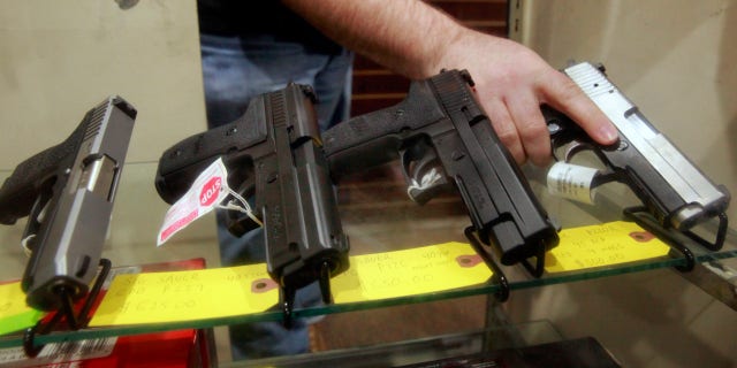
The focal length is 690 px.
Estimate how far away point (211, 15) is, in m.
0.807
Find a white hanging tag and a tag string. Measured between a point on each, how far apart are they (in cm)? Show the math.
White hanging tag: pixel (196, 200), depth: about 55.6 cm
Tag string: pixel (241, 207), depth: about 56.2 cm
Offset in the image plane: about 3.5 cm
Depth offset = 56.2 - 55.6 = 0.6 cm
Total distance = sqrt(offset in the image plane^2 + depth offset^2) = sqrt(3.5^2 + 0.6^2) = 3.6 cm
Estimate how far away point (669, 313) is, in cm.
76.4
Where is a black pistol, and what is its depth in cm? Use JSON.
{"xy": [273, 185], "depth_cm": 55.2}
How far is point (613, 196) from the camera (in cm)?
65.2
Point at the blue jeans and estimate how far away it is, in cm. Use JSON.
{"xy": [228, 104], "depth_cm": 85.4}
